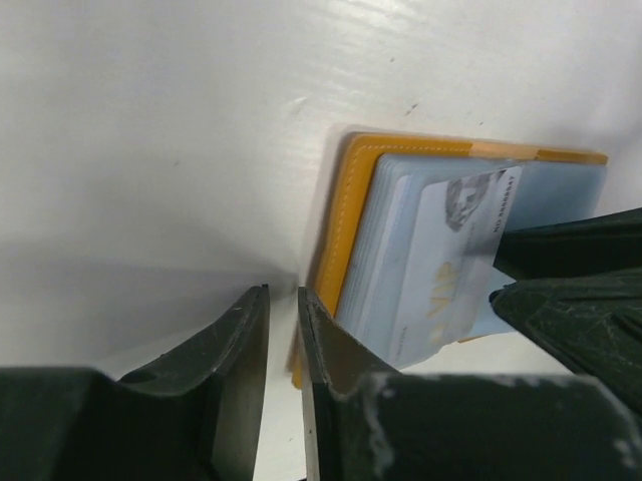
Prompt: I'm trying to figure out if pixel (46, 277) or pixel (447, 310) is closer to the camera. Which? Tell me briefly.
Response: Pretty sure it's pixel (46, 277).

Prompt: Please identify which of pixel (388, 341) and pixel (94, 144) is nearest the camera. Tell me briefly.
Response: The nearer one is pixel (94, 144).

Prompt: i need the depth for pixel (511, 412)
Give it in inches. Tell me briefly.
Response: Maybe 1.3 inches.

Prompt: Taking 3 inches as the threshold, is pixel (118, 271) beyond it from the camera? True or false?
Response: true

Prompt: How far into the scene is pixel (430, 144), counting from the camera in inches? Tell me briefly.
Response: Roughly 6.1 inches from the viewpoint.

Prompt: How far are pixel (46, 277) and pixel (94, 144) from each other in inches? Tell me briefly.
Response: Straight line: 1.5 inches.

